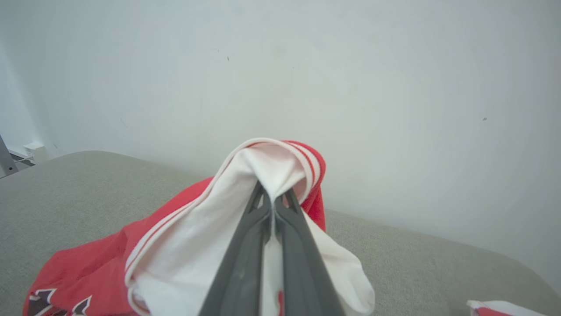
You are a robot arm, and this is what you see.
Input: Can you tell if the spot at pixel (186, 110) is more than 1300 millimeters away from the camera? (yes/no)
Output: no
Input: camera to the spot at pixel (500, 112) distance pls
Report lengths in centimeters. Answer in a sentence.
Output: The spot at pixel (500, 112) has a depth from the camera of 38.9 centimeters.
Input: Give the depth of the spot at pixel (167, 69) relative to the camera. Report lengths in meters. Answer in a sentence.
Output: From where the picture was taken, the spot at pixel (167, 69) is about 0.566 meters away.
